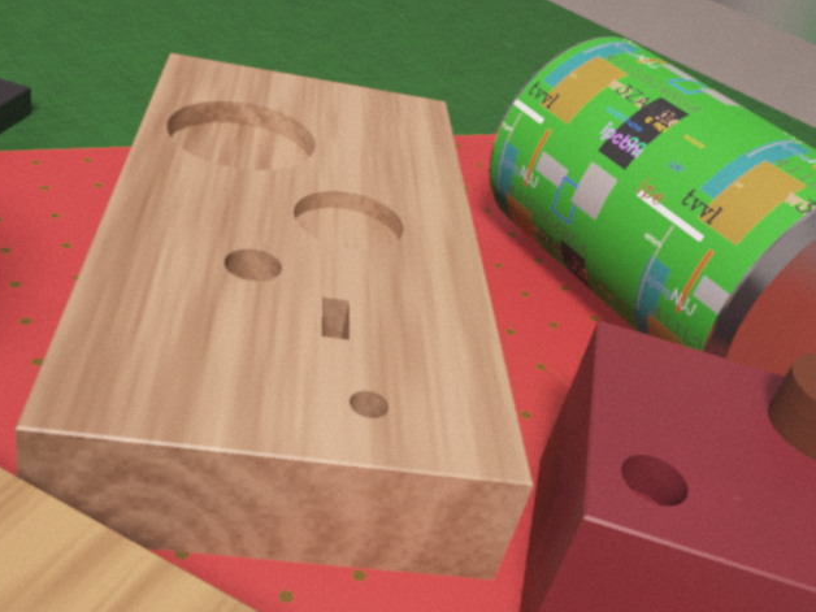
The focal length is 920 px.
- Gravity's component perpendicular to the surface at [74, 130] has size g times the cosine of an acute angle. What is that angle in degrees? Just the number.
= 0
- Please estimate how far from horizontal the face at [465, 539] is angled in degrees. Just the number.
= 90
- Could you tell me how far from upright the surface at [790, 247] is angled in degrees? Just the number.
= 29
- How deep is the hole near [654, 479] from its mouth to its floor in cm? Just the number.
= 1.0
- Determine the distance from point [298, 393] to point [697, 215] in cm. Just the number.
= 12.3
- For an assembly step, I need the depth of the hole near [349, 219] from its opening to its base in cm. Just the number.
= 0.6
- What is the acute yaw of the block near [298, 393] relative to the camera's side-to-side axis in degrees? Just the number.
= 86
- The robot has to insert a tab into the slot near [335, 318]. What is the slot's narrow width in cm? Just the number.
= 0.7
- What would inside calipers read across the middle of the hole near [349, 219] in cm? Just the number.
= 3.1
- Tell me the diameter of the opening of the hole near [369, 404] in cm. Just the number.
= 0.9
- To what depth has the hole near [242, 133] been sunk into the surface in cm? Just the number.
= 0.8
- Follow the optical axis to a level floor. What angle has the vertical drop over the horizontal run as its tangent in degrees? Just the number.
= 34
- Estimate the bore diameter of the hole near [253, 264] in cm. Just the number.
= 1.4
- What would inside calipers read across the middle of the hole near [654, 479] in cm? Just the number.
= 1.3
